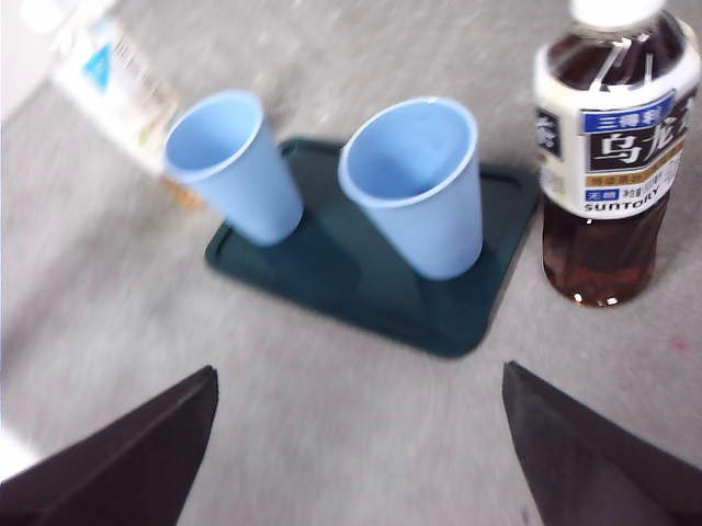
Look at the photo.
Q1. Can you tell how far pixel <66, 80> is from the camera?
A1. 387 millimetres

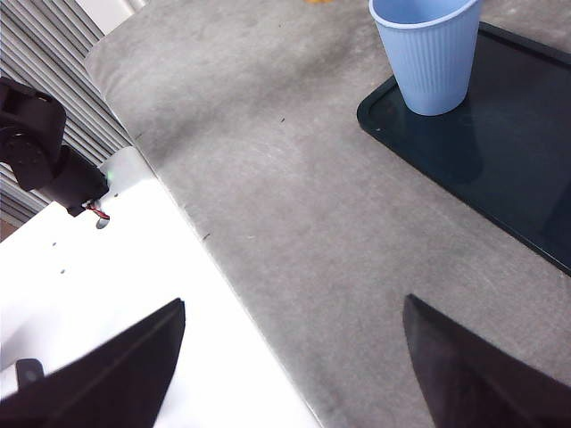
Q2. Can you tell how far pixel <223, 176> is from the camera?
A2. 441 millimetres

